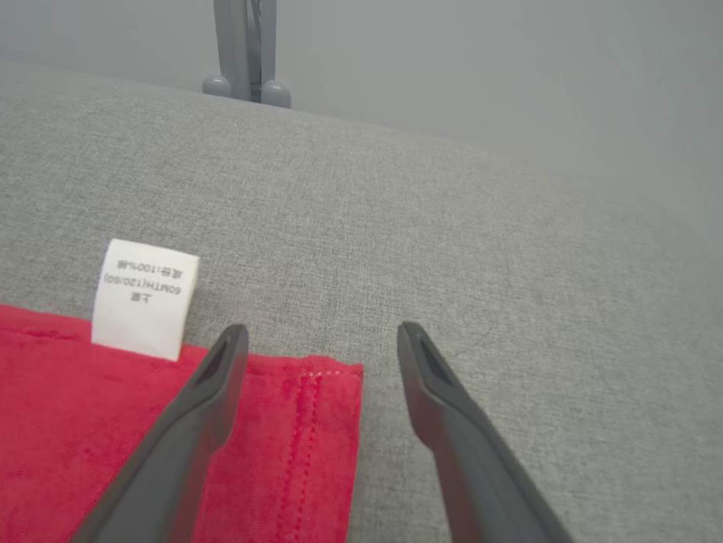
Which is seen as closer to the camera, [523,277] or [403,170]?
[523,277]

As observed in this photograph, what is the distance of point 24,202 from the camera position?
0.435 ft

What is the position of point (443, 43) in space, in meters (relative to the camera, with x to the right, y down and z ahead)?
(0.091, -0.255, 0.448)

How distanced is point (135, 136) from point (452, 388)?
19.0 centimetres

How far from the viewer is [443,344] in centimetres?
13.6

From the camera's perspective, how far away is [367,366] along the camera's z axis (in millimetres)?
121

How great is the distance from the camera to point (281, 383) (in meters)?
0.11

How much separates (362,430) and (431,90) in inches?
18.64

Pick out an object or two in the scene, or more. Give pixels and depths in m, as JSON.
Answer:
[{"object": "white label", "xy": [144, 298], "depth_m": 0.096}]

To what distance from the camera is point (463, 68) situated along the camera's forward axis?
467 mm

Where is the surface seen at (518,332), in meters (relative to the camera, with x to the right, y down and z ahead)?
(0.060, 0.024, 0.149)

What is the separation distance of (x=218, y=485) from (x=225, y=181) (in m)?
0.13

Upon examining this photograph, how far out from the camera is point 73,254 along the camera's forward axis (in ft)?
0.40

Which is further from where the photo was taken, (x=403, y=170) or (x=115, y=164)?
(x=403, y=170)

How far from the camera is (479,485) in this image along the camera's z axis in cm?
6.1

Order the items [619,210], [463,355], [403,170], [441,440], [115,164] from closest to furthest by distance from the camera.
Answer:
[441,440], [463,355], [115,164], [403,170], [619,210]

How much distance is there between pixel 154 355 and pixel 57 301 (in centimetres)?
4.1

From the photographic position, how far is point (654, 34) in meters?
0.43
